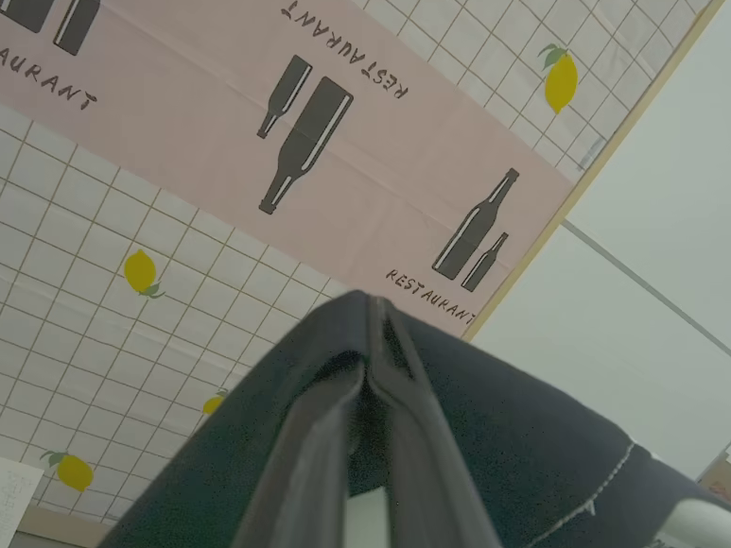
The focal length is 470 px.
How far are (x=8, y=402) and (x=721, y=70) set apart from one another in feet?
4.039

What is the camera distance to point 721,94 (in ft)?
2.783

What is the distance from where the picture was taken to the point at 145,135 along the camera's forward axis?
19.85 inches

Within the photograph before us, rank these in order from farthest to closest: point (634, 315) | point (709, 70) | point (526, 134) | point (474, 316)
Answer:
point (634, 315), point (709, 70), point (474, 316), point (526, 134)

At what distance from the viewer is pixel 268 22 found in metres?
0.493

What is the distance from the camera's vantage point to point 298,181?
1.862 feet

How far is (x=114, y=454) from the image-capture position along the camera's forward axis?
2.118 ft

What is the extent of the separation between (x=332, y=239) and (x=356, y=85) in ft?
0.615

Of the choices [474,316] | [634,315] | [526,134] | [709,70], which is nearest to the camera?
[526,134]

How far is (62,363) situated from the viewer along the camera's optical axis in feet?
1.894

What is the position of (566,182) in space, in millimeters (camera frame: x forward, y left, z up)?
(664, -280, 128)

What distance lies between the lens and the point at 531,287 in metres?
0.927

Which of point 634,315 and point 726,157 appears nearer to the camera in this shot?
point 726,157

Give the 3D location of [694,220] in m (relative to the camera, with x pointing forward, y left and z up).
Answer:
(0.954, -0.658, 0.108)

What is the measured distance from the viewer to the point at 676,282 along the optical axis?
1.012 meters

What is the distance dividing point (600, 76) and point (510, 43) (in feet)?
0.465

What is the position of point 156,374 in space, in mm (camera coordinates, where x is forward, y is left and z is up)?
(616, 282, -135)

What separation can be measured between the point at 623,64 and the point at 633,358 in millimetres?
715

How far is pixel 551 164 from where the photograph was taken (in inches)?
25.54

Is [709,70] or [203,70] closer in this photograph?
[203,70]

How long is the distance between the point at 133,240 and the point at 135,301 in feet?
0.265

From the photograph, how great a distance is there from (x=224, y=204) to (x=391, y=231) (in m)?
0.217

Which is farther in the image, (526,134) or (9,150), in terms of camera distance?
(526,134)
